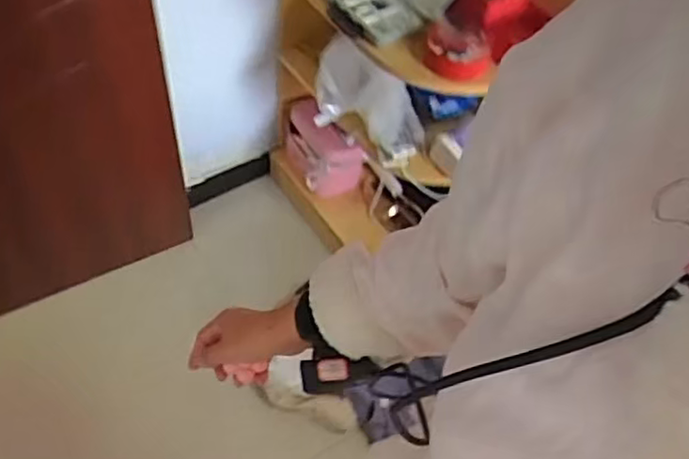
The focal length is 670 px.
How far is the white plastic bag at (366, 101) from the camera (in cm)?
147.4
